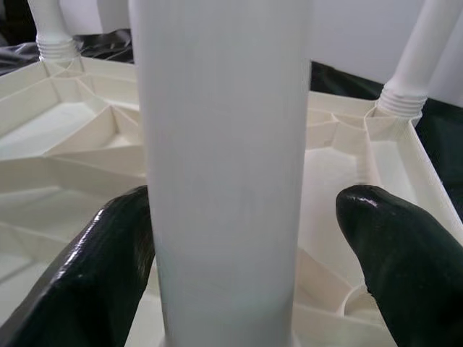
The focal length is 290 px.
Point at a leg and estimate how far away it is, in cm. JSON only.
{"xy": [225, 181], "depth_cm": 5.9}
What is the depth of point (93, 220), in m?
0.070
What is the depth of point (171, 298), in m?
0.072
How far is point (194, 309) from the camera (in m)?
0.070
